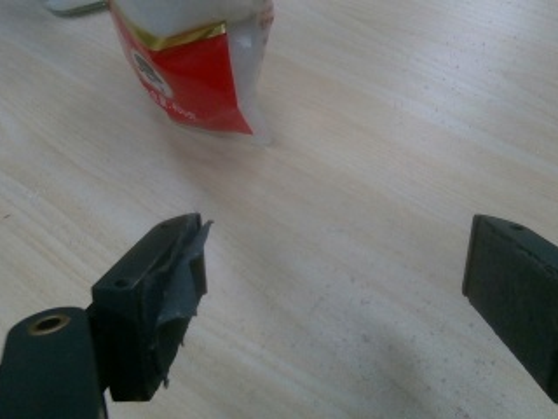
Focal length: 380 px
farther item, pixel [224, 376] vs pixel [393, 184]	Pixel [393, 184]
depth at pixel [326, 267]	15 cm
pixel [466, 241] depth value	15 cm
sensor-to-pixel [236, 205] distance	16 cm
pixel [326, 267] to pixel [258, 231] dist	3 cm
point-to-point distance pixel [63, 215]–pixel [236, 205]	7 cm
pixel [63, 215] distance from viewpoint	16 cm
